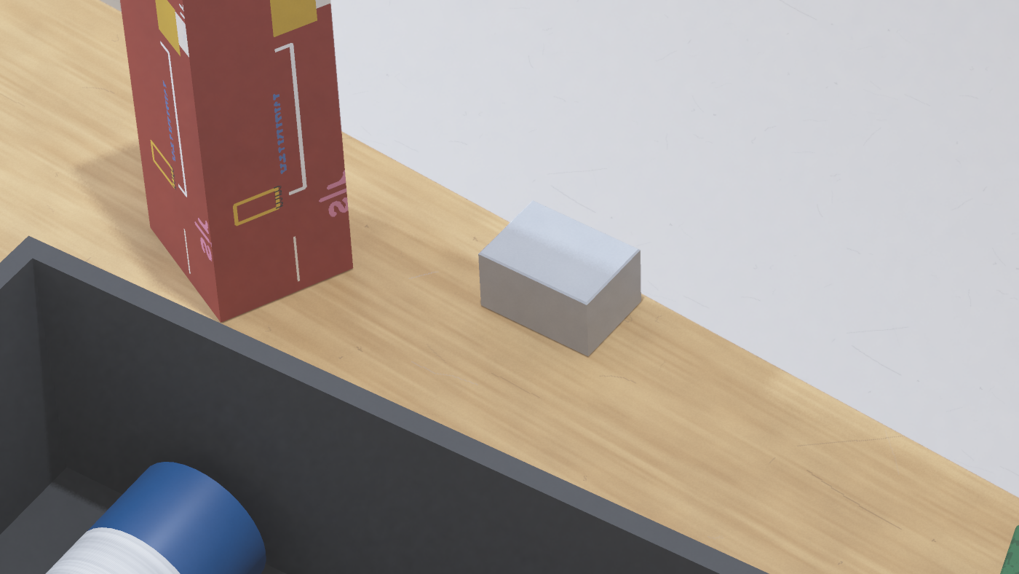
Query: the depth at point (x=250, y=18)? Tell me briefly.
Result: Measured from the camera, point (x=250, y=18) is 1.54 meters away.
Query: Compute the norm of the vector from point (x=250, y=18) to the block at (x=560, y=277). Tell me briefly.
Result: The 3D distance between point (x=250, y=18) and the block at (x=560, y=277) comes to 0.17 meters.
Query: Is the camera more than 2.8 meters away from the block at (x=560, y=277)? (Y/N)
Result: N.
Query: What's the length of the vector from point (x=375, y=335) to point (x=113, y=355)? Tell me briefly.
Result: From point (x=375, y=335) to point (x=113, y=355) it is 0.16 meters.
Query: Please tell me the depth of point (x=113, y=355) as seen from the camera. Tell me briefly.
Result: From the lens, point (x=113, y=355) is about 1.51 meters away.
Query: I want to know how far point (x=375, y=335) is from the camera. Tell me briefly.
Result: Seen from the camera, point (x=375, y=335) lies at a depth of 1.63 meters.
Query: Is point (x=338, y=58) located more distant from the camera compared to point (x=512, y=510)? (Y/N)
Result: Y.
